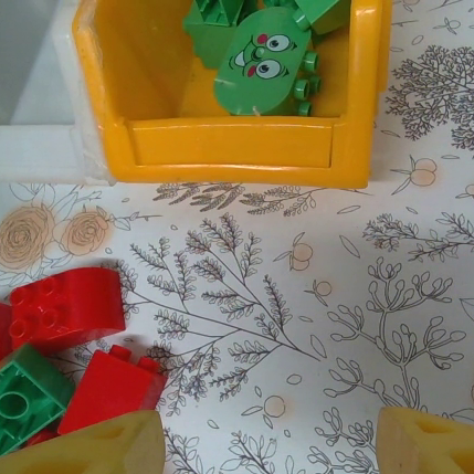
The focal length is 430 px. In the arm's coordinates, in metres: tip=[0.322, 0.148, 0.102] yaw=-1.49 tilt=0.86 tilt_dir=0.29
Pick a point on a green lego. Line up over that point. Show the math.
Green lego: at (267, 65)
Spot straight below the gripper: (321, 436)
Error right in the image ≈ -0.008 m
Error up in the image ≈ 0.158 m
Image right, in the arm's axes = (cos(yaw), sin(yaw)) = (cos(-1.49), sin(-1.49)) = (0.081, -0.997)
Image up, in the arm's axes = (-sin(yaw), cos(yaw)) = (0.997, 0.081)
Move = error right × image right + error up × image up = -0.008 × (0.081, -0.997) + 0.158 × (0.997, 0.081) = (0.157, 0.021) m
Target = tip + move = (0.322, 0.148) + (0.157, 0.021) = (0.479, 0.169) m
Distance to move = √(0.157² + 0.021²) = 0.158 m
Already lined up (within 0.02 m)? 0.158 ≥ 0.02, so no
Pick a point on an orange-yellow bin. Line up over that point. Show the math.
Orange-yellow bin: at (167, 132)
Spot straight below the gripper: (321, 436)
Error right in the image ≈ -0.051 m
Error up in the image ≈ 0.123 m
Image right, in the arm's axes = (cos(yaw), sin(yaw)) = (cos(-1.49), sin(-1.49)) = (0.081, -0.997)
Image up, in the arm's axes = (-sin(yaw), cos(yaw)) = (0.997, 0.081)
Move = error right × image right + error up × image up = -0.051 × (0.081, -0.997) + 0.123 × (0.997, 0.081) = (0.119, 0.061) m
Target = tip + move = (0.322, 0.148) + (0.119, 0.061) = (0.441, 0.209) m
Distance to move = √(0.119² + 0.061²) = 0.134 m
Already lined up (within 0.02 m)? 0.134 ≥ 0.02, so no
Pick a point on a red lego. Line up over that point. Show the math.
Red lego: at (71, 308)
Spot straight below the gripper: (321, 436)
Error right in the image ≈ -0.108 m
Error up in the image ≈ 0.056 m
Image right, in the arm's axes = (cos(yaw), sin(yaw)) = (cos(-1.49), sin(-1.49)) = (0.081, -0.997)
Image up, in the arm's axes = (-sin(yaw), cos(yaw)) = (0.997, 0.081)
Move = error right × image right + error up × image up = -0.108 × (0.081, -0.997) + 0.056 × (0.997, 0.081) = (0.047, 0.112) m
Target = tip + move = (0.322, 0.148) + (0.047, 0.112) = (0.369, 0.260) m
Distance to move = √(0.047² + 0.112²) = 0.121 m
Already lined up (within 0.02 m)? 0.121 ≥ 0.02, so no
